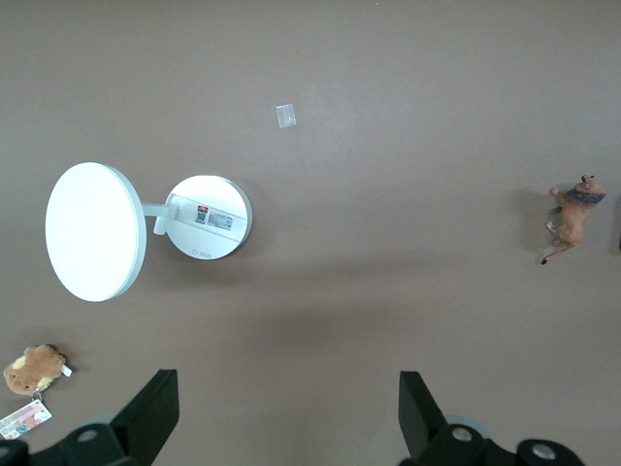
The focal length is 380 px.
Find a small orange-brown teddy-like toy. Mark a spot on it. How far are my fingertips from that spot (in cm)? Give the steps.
Where the fingertips would meet: pixel (289, 379), depth: about 16.4 cm
Small orange-brown teddy-like toy: pixel (34, 368), depth: about 55.2 cm
Ahead = object depth - fingertip depth = 55.2 - 16.4 = 38.8 cm
Right of the fingertips: about -40.3 cm
Down from the fingertips: about 13.2 cm
Total distance = sqrt(ahead^2 + right^2 + down^2) = sqrt(38.8^2 + (-40.3)^2 + 13.2^2) = 57.5 cm
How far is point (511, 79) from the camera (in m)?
0.513
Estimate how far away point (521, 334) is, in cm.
56.4
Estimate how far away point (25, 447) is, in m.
0.101
